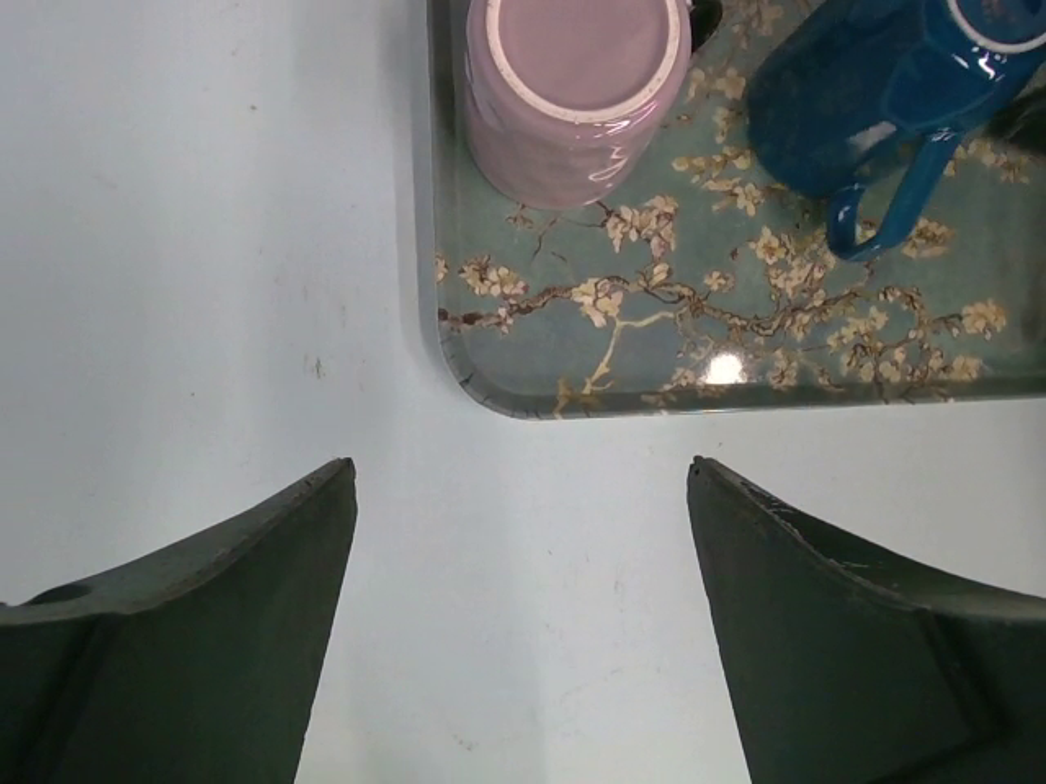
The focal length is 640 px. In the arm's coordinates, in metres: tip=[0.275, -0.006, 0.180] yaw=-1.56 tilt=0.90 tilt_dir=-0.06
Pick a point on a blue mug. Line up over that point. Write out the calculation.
Blue mug: pixel (876, 89)
Where the gripper would land: (494, 438)
Offset right in the image ~ 0.141 m
Offset up in the image ~ 0.136 m
Image right, in the arm's axes = (cos(yaw), sin(yaw)) = (cos(-1.56), sin(-1.56)) = (0.011, -1.000)
Image up, in the arm's axes = (-sin(yaw), cos(yaw)) = (1.000, 0.011)
Move = offset right * image right + offset up * image up = 0.141 * (0.011, -1.000) + 0.136 * (1.000, 0.011) = (0.138, -0.140) m
New position = tip + move = (0.275, -0.006) + (0.138, -0.140) = (0.413, -0.146) m
Distance to move = sqrt(0.138**2 + (-0.140)**2) = 0.197 m
Lined up already (within 0.02 m)? 0.197 >= 0.02, so no
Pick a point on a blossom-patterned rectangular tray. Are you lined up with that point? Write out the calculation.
Blossom-patterned rectangular tray: pixel (692, 293)
Where the gripper would land: (494, 438)
Offset right in the image ~ 0.099 m
Offset up in the image ~ 0.073 m
Image right, in the arm's axes = (cos(yaw), sin(yaw)) = (cos(-1.56), sin(-1.56)) = (0.011, -1.000)
Image up, in the arm's axes = (-sin(yaw), cos(yaw)) = (1.000, 0.011)
Move = offset right * image right + offset up * image up = 0.099 * (0.011, -1.000) + 0.073 * (1.000, 0.011) = (0.074, -0.098) m
New position = tip + move = (0.275, -0.006) + (0.074, -0.098) = (0.349, -0.104) m
Distance to move = sqrt(0.074**2 + (-0.098)**2) = 0.123 m
Lined up (within 0.02 m)? 0.123 >= 0.02, so no
